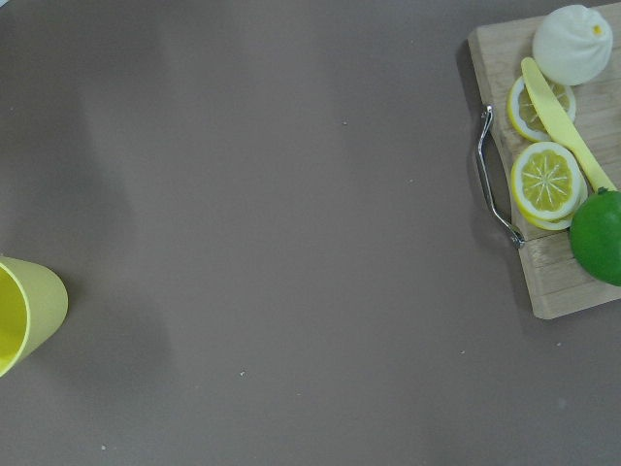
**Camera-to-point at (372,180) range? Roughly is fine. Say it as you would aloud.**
Thirty-five centimetres

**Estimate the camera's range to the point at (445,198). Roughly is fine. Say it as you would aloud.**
Thirty-five centimetres

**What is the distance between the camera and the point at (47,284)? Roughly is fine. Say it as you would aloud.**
Thirty-one centimetres

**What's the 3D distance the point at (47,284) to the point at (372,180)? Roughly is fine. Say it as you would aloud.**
Twenty-four centimetres

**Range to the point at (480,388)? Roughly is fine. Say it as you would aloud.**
Thirty-five centimetres

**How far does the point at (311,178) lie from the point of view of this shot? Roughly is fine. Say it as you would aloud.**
Thirty-five centimetres

